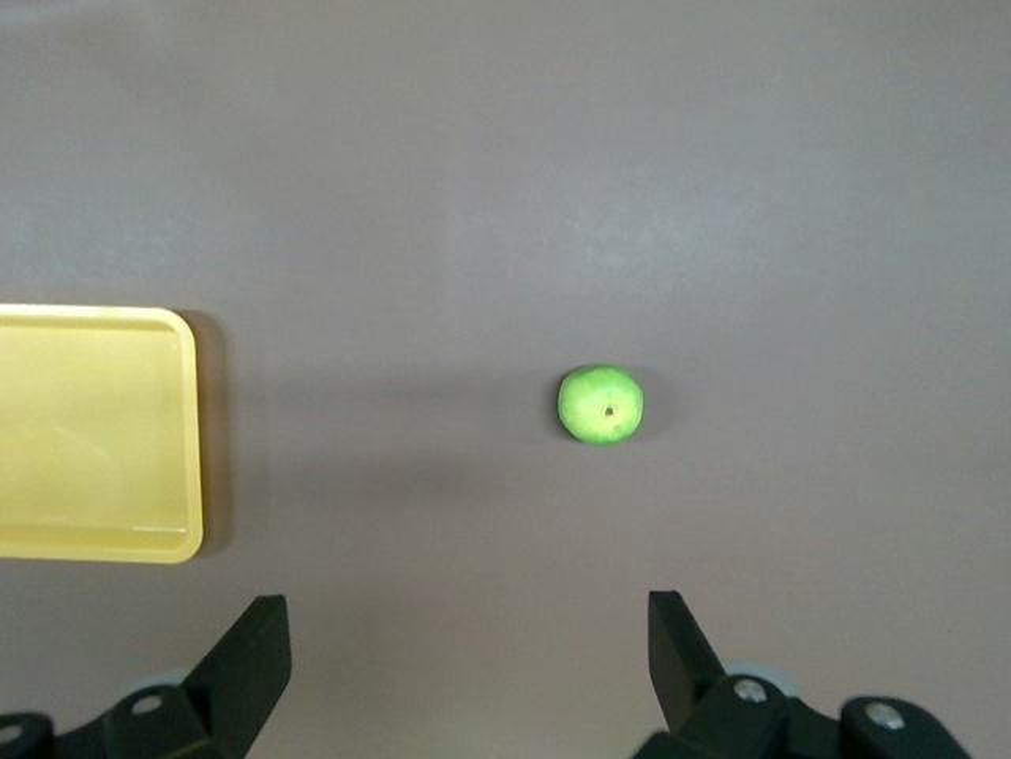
required jaw opening for the apple (cm) = 7.9
distance from camera to the apple (cm) = 54.5
distance from the apple at pixel column 601, row 405 to the tray at pixel column 95, row 546 (cm) = 54.7
